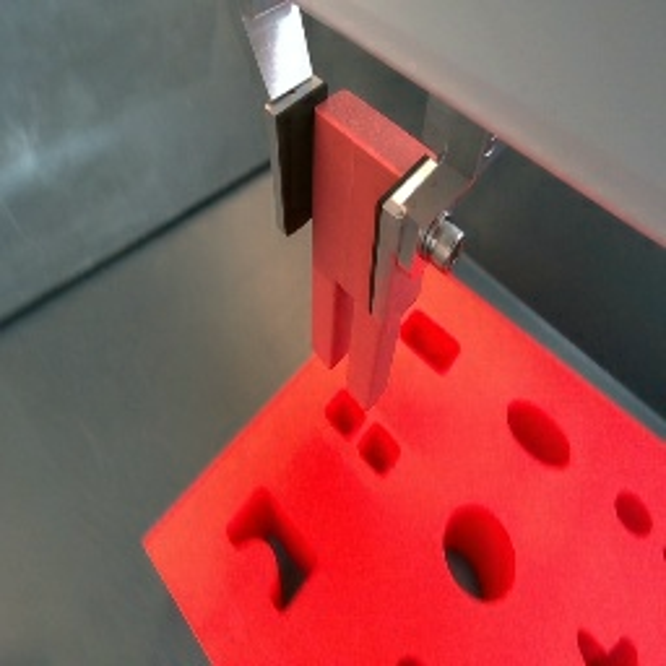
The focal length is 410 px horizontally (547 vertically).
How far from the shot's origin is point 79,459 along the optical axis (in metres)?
0.269

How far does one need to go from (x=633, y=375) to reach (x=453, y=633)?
228 mm

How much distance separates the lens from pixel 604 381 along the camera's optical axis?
31.3 centimetres

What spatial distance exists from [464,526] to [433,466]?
0.101 ft

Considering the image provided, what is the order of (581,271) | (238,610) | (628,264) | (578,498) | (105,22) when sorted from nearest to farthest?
(238,610) < (578,498) < (628,264) < (581,271) < (105,22)

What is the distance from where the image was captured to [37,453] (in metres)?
0.270

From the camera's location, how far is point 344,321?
7.52 inches

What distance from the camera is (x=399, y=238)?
10.6 centimetres

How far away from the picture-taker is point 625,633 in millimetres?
185

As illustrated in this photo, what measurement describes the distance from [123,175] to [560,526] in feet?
1.262

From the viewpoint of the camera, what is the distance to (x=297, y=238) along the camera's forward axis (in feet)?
1.254

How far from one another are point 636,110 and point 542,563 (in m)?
0.190

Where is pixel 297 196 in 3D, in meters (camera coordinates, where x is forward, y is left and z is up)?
(0.149, 0.010, 0.038)

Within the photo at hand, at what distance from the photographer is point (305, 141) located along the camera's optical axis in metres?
0.137

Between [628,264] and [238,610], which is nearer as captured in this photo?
[238,610]

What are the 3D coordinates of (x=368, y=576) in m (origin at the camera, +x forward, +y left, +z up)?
(0.193, -0.020, -0.087)

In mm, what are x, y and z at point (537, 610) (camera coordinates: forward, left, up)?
(188, -99, -97)

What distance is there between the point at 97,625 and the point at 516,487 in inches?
9.31

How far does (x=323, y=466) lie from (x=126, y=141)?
295 mm

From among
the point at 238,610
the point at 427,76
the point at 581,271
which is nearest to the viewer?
the point at 427,76

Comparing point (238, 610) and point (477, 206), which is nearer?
point (238, 610)

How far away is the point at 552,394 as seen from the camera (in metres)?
0.247
